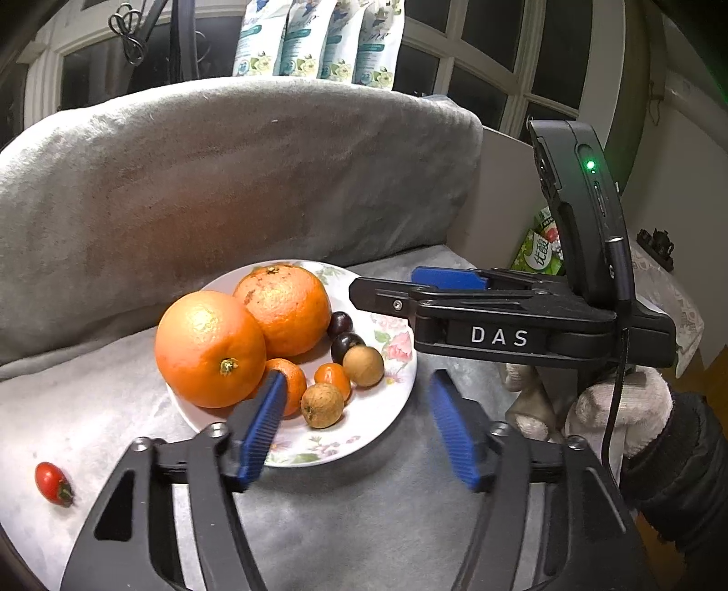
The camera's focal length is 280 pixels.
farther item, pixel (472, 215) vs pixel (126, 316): Pixel (472, 215)
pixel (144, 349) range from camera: 18cm
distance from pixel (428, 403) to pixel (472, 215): 34cm
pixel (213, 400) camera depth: 12cm
